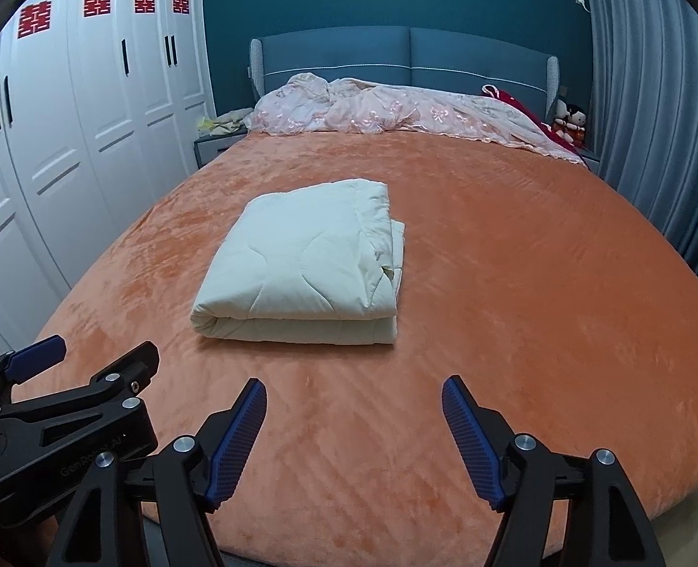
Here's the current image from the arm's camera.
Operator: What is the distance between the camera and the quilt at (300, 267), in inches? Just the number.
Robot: 13.1
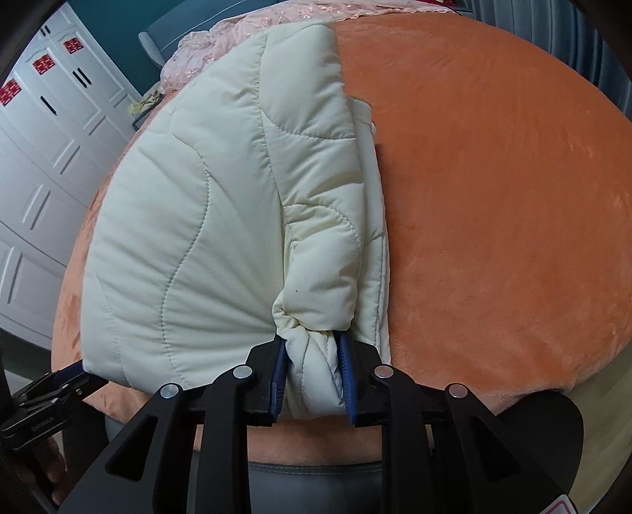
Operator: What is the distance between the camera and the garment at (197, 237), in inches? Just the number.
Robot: 4.3
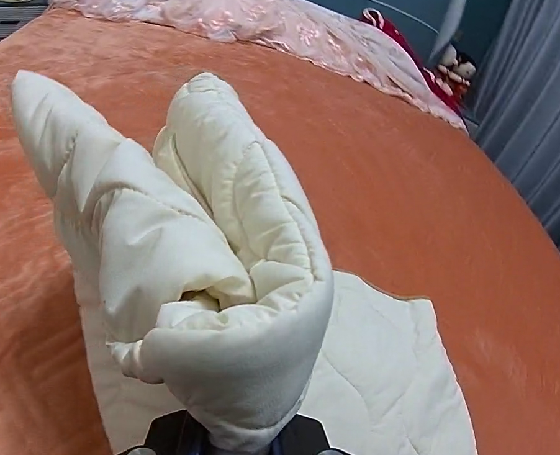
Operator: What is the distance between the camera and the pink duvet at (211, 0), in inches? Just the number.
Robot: 47.1
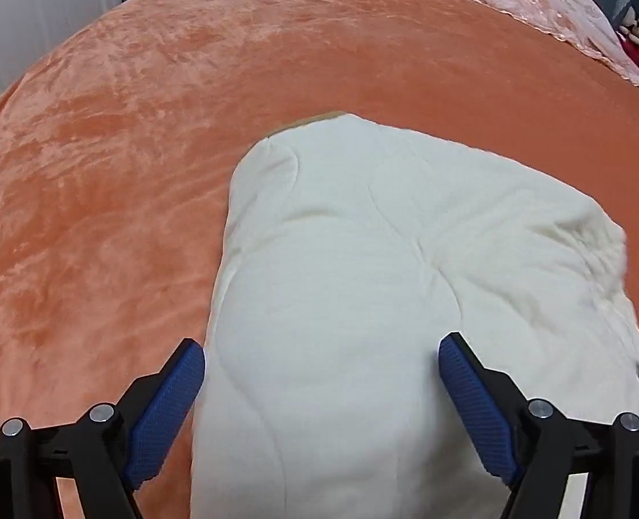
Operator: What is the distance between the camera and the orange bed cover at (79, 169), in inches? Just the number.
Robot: 9.6
